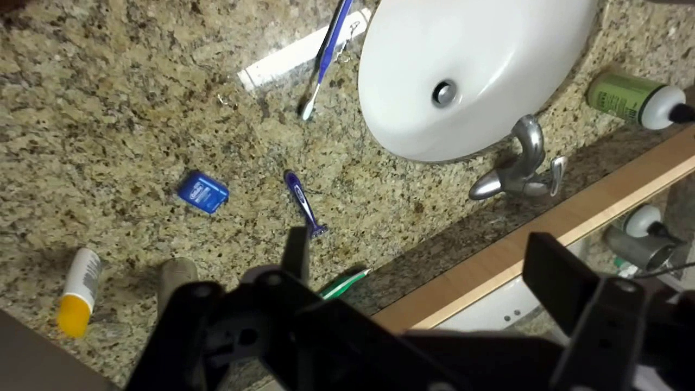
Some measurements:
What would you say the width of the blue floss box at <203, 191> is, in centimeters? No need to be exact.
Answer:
6cm
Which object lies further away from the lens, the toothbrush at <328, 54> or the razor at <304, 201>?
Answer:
The razor
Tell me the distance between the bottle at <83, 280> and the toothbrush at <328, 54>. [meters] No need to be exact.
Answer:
0.38m
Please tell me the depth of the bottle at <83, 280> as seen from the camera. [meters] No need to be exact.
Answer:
0.45m
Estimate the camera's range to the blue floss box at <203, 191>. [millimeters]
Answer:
499mm
